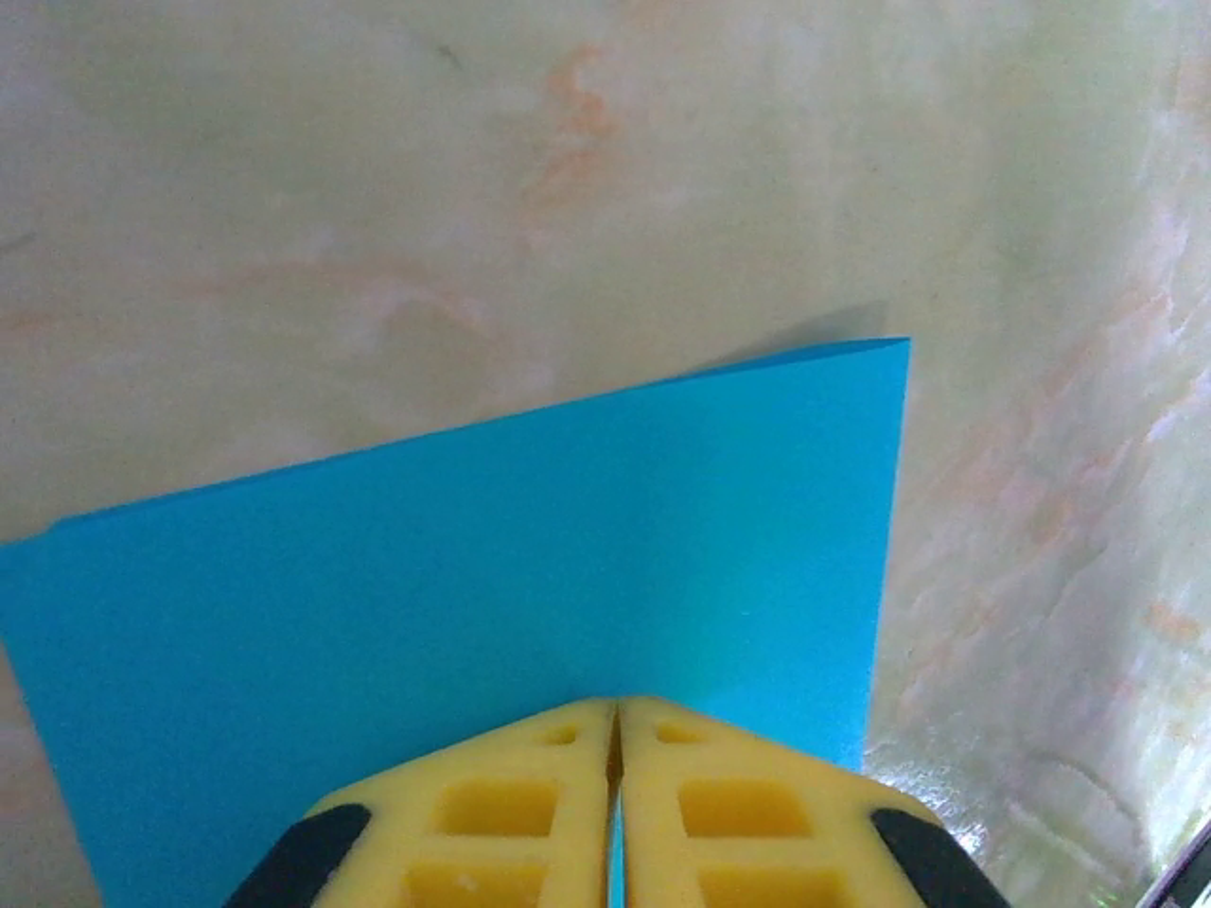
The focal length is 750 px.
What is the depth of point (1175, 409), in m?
0.183
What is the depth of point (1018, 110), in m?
0.109
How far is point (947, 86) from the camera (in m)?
0.098
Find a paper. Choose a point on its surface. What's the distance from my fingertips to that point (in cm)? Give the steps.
Where the fingertips would meet: pixel (614, 686), depth ≈ 9.5 cm
Paper: pixel (241, 647), depth ≈ 6.4 cm
Forward = object depth - fingertip depth = 6.4 - 9.5 = -3.1 cm
Right of the fingertips ≈ -3.3 cm
Down from the fingertips ≈ -1.3 cm
Total distance = sqrt(forward^2 + right^2 + down^2) = sqrt((-3.1)^2 + (-3.3)^2 + (-1.3)^2) = 4.7 cm
